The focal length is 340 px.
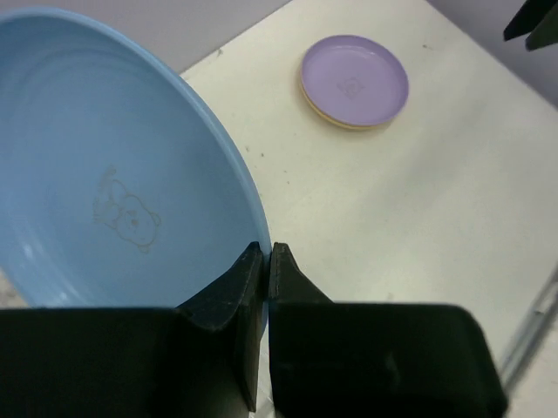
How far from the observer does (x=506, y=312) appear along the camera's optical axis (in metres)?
0.532

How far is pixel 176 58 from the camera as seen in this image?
55.6 cm

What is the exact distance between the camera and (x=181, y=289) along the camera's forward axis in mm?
191

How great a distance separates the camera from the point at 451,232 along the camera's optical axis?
21.95 inches

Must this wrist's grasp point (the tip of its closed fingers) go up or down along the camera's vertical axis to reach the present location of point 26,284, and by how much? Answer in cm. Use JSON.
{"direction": "down", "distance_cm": 2.8}

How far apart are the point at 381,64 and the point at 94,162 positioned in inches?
22.62

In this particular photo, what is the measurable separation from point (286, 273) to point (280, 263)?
11mm

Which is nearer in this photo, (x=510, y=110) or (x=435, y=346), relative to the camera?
(x=435, y=346)

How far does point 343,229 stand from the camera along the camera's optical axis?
53.6 centimetres

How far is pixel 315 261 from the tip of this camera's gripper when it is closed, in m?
0.375

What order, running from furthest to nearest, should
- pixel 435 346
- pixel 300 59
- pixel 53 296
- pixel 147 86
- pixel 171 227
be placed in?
1. pixel 300 59
2. pixel 53 296
3. pixel 171 227
4. pixel 147 86
5. pixel 435 346

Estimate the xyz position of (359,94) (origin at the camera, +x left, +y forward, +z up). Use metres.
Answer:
(-0.137, 0.595, 0.209)

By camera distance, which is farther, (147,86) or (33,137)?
(33,137)

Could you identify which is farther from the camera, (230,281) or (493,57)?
(493,57)

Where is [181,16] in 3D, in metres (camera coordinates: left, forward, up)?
(0.148, 0.500, 0.294)

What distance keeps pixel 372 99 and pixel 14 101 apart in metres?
0.532

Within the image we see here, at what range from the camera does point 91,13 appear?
40.3cm

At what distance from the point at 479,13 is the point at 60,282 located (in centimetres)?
85.9

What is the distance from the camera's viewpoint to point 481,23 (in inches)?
27.34

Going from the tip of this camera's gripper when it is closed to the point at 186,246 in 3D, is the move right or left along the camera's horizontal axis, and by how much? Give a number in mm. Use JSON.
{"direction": "left", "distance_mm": 44}

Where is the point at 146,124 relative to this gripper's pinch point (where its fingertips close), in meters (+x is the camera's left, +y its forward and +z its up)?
(0.058, 0.011, 0.059)

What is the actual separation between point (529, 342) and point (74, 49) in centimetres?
66.6

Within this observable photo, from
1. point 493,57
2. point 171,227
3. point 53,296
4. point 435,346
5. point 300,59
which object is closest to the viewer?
point 435,346

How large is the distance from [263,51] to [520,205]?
20.84 inches

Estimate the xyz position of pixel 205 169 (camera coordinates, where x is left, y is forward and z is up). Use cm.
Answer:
(3.4, 15.5, 2.0)

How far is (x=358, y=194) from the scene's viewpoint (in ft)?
1.822

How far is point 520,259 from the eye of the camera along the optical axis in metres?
0.559
